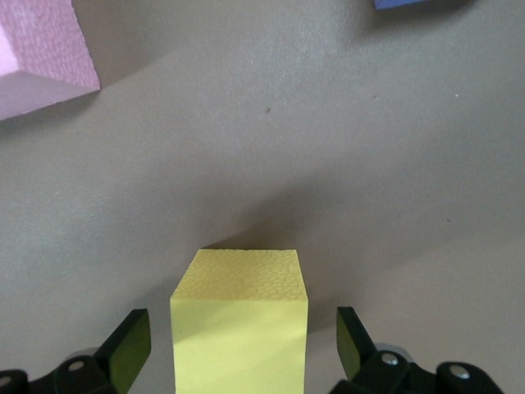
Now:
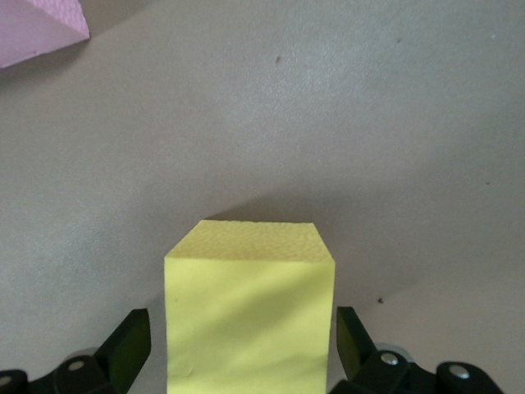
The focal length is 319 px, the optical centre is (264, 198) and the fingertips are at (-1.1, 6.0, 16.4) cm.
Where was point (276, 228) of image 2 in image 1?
[263, 258]
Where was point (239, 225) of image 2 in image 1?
[231, 255]
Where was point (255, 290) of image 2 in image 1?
[243, 322]
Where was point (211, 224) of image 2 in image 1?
[207, 255]
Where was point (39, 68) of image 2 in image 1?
[55, 114]
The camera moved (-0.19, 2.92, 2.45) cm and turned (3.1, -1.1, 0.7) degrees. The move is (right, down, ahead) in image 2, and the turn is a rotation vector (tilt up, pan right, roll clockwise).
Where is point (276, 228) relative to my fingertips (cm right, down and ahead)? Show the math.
Match in image 1: (263, 258)
Lens distortion: small
Without the rotation = (263, 258) rotated by (-3.1, 1.1, -0.7) degrees = (270, 276)
Disparity in y = 276 − 228 = 48 px
Pixels from centre = 276 − 198 = 78 px
Depth = (focal length × move down − pixels from centre × move ahead) ÷ disparity = (319 × 2.92 − 78 × 2.45) ÷ 48 = (931.48 − 191.1) ÷ 48 = 740.38 ÷ 48 = 15.4 cm
Right of the camera = (x − centre x) × depth ÷ focal length = (276 − 264) × 15.4 ÷ 319 = 0.6 cm
Down from the camera = (y − centre y) × depth ÷ focal length = (228 − 198) × 15.4 ÷ 319 = 1.4 cm
Offset = (right, down, depth) − fingertips = (0.6, 1.4, 15.4) − (-1.1, 6.0, 16.4) = (1.7, -4.6, -1.0) cm
Between the fingers? no
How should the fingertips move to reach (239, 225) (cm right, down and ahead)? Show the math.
Match in image 1: (231, 255)
Lens distortion: small
Without the rotation = (231, 255) rotated by (-3.1, 1.1, -0.7) degrees = (238, 273)
Disparity in y = 273 − 225 = 48 px
Pixels from centre = 273 − 198 = 75 px
Depth = (focal length × move down − pixels from centre × move ahead) ÷ disparity = (319 × 2.92 − 75 × 2.45) ÷ 48 = (931.48 − 183.75) ÷ 48 = 747.73 ÷ 48 = 15.6 cm
Right of the camera = (x − centre x) × depth ÷ focal length = (239 − 264) × 15.6 ÷ 319 = -1.2 cm
Down from the camera = (y − centre y) × depth ÷ focal length = (225 − 198) × 15.6 ÷ 319 = 1.3 cm
Offset = (right, down, depth) − fingertips = (-1.2, 1.3, 15.6) − (-1.1, 6.0, 16.4) = (-0.1, -4.7, -0.8) cm
Between the fingers? no
